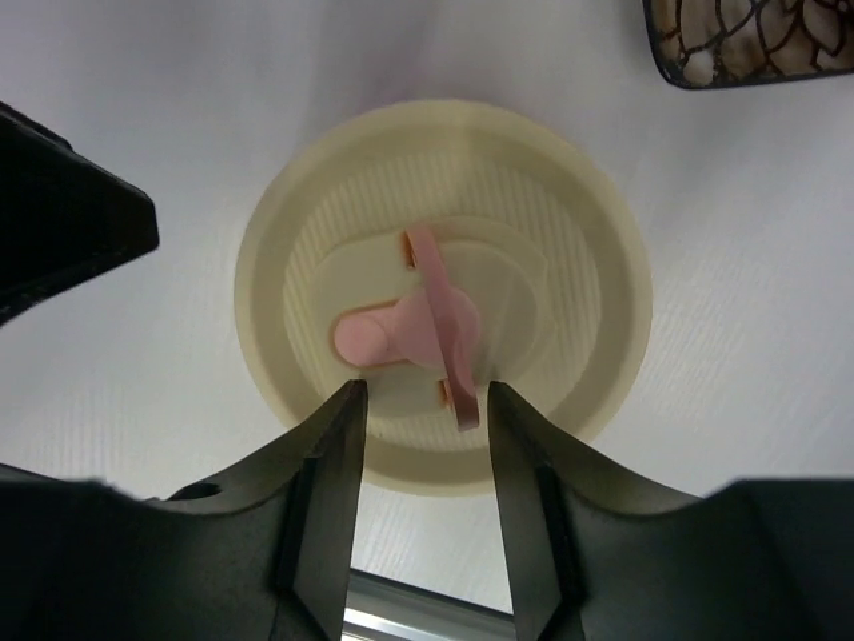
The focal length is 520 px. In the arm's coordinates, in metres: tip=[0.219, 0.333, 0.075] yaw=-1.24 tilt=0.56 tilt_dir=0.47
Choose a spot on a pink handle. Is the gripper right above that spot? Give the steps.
Pink handle: pixel (437, 313)
Spot straight below the gripper: (426, 391)
Error right in the image: about 0.003 m
Error up in the image: about 0.025 m
Image right, in the arm's axes = (cos(yaw), sin(yaw)) = (cos(-1.24), sin(-1.24)) = (0.325, -0.946)
Image up, in the arm's axes = (-sin(yaw), cos(yaw)) = (0.946, 0.325)
Move = error right * image right + error up * image up = 0.003 * (0.325, -0.946) + 0.025 * (0.946, 0.325) = (0.025, 0.005) m
Target = tip + move = (0.219, 0.333) + (0.025, 0.005) = (0.244, 0.338) m
Length of the move = sqrt(0.025^2 + 0.005^2) = 0.025 m
Lined up (within 0.02 m)? 0.025 >= 0.02, so no
